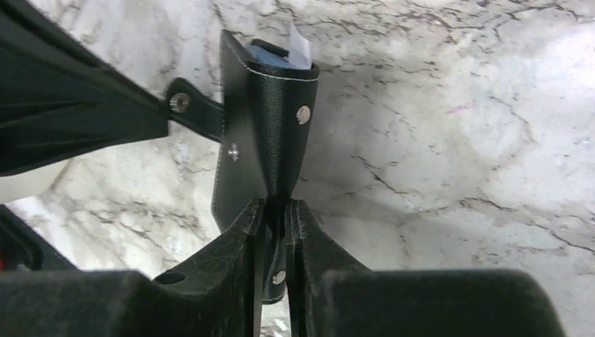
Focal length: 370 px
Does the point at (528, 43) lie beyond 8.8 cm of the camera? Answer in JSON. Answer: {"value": true}
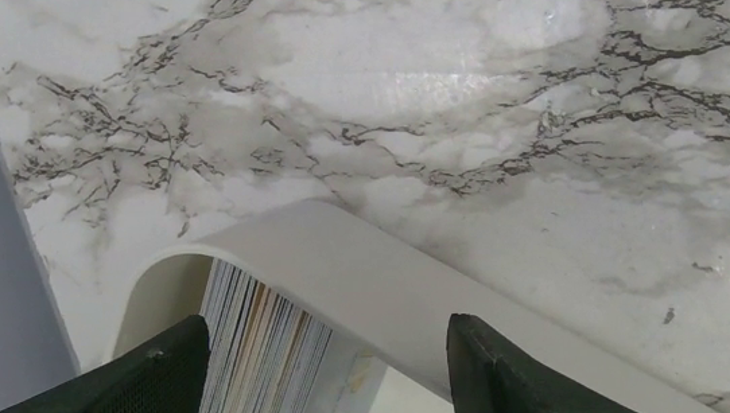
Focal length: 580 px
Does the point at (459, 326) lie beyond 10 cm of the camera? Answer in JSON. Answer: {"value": true}
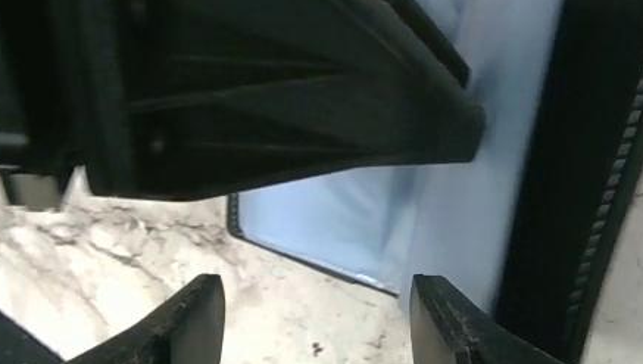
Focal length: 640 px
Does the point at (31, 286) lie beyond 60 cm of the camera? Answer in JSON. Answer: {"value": false}
